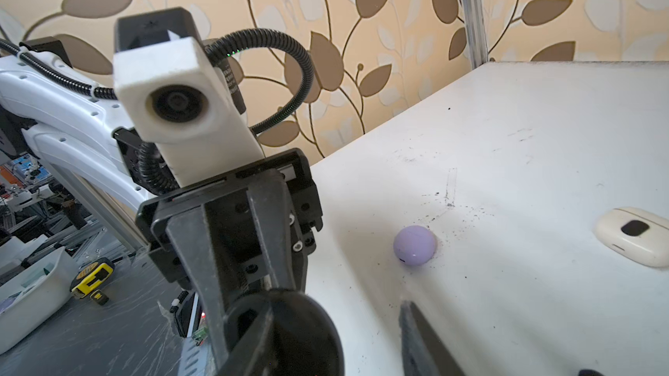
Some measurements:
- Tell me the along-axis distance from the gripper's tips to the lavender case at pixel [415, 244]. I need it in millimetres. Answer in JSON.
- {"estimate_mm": 176}
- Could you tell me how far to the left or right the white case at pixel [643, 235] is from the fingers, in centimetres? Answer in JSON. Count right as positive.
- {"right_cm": 25.9}
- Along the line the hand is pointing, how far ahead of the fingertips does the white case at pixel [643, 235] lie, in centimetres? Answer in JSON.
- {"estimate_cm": 10.9}
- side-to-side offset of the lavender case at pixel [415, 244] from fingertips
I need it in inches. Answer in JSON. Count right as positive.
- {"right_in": 3.6}
